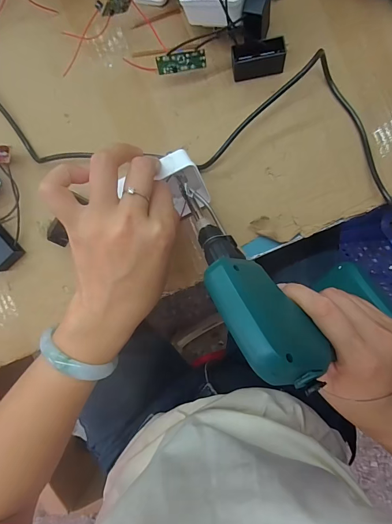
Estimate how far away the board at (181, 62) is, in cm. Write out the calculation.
Opposite edges: (156, 66), (206, 57)
Actual size ≈ 4.6 cm
Size in pixels = sqrt((206 - 156)^2 + (66 - 57)^2) = 51 px
Focal length ≈ 320 px
Depth = focal length * actual size / size in pixels = 320 * 4.6 / 51 = 28.9 cm
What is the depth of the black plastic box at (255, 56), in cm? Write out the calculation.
Opposite edges: (231, 63), (286, 53)
Actual size ≈ 5.2 cm
Size in pixels = sqrt((286 - 231)^2 + (63 - 53)^2) = 56 px
Depth = focal length * actual size / size in pixels = 320 * 5.2 / 56 = 29.7 cm
